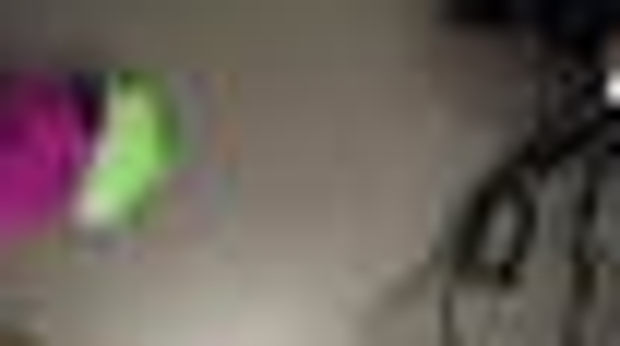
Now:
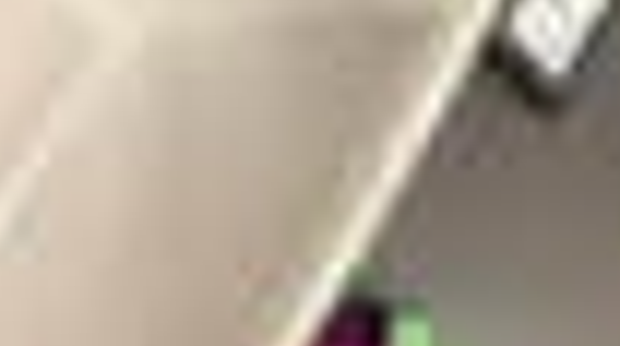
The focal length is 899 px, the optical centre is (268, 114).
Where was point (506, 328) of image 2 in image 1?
[237, 118]
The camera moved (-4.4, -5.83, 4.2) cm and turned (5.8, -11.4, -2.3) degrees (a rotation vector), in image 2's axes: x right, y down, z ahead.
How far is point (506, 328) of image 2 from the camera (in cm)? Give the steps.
Same point in image 1: (237, 118)
Lens distortion: too large to triangulate
Estimated depth ~ 44.8 cm
